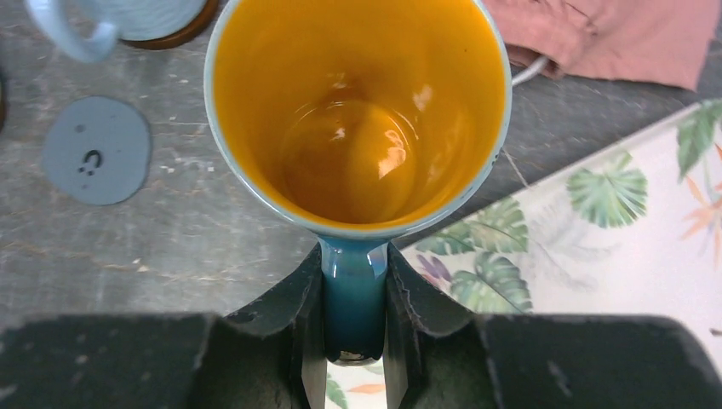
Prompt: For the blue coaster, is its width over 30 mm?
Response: Yes

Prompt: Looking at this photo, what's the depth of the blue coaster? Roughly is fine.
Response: 287 mm

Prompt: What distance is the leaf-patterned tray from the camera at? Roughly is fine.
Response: 295 mm

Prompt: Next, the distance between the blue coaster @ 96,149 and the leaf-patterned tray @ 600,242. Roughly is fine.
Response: 408 mm

